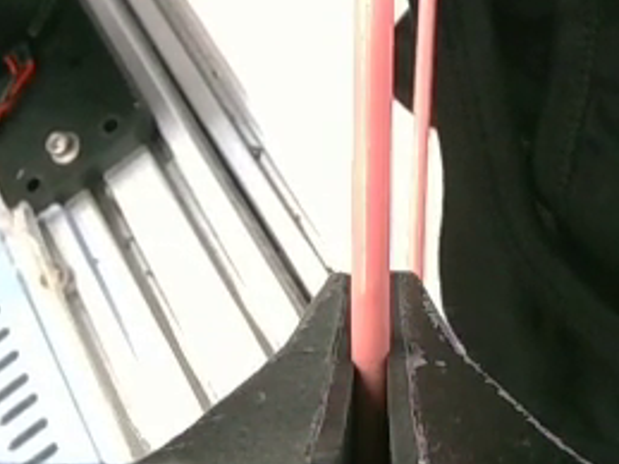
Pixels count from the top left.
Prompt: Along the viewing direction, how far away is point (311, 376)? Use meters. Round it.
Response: 0.10 meters

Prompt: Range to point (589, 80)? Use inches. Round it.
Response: 10 inches

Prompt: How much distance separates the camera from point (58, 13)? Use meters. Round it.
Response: 0.41 meters

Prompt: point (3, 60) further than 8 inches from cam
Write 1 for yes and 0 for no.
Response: 1

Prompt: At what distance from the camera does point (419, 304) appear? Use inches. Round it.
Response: 5 inches

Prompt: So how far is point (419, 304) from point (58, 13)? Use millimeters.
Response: 328 millimeters

